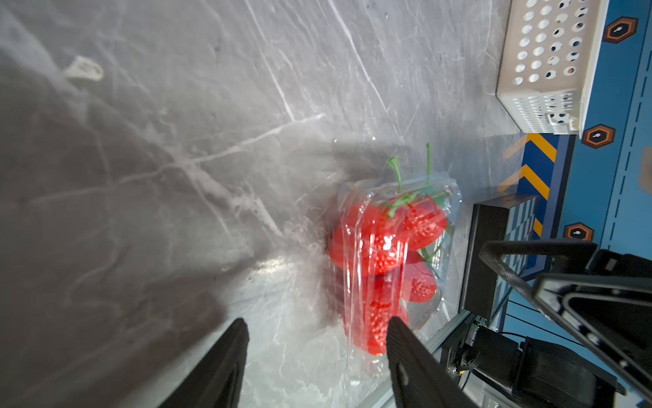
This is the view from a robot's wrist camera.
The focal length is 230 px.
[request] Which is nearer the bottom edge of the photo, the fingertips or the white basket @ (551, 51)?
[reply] the fingertips
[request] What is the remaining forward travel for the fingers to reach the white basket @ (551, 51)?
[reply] about 9.9 inches
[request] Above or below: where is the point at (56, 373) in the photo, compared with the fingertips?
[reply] below
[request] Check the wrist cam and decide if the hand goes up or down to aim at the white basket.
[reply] up
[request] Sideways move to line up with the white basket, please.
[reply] right: 10.8 inches
